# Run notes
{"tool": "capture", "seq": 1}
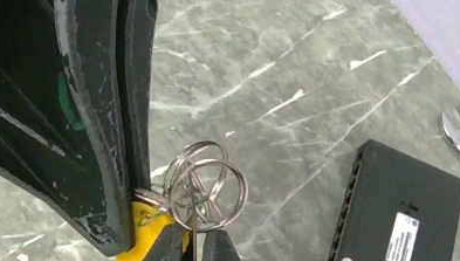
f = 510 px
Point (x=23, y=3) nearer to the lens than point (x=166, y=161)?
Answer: Yes
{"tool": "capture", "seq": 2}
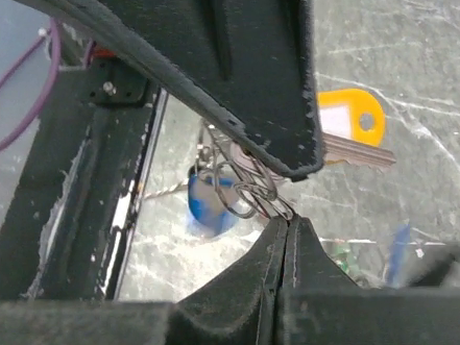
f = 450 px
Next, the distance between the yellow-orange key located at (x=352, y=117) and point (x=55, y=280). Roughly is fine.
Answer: Around 364 millimetres
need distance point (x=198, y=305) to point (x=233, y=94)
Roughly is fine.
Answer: Around 58 millimetres
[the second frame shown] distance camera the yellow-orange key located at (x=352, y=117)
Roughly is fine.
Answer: Around 137 millimetres
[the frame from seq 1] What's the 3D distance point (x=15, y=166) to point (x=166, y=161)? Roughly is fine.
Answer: Around 281 millimetres
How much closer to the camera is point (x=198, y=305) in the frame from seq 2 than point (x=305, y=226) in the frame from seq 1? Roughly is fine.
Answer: 360 millimetres
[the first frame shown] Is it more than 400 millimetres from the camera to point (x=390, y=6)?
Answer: Yes
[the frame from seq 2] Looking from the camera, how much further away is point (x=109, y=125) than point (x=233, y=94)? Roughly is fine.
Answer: Around 377 millimetres
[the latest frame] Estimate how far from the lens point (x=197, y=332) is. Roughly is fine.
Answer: Around 43 millimetres
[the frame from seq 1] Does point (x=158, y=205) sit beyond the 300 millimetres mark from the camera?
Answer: No
